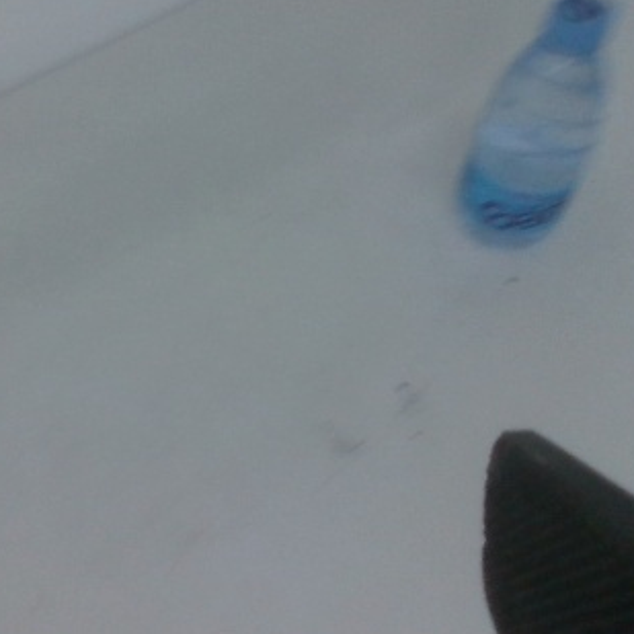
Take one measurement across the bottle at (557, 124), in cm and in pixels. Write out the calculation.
Real size ≈ 6.0 cm
Edge pixels: (491, 97), (595, 140)
Size in the image = √((595 - 491)² + (140 - 97)²) = 113 px
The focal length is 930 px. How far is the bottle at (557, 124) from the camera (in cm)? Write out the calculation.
Distance from the camera = focal length × real size / size in the image = 930 × 6.0 / 113 = 49.4 cm
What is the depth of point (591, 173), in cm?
60.8
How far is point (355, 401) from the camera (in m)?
0.529
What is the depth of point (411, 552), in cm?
47.9
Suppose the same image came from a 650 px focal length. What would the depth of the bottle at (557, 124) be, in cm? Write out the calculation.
Distance from the camera = focal length × real size / size in the image = 650 × 6.0 / 113 = 34.5 cm
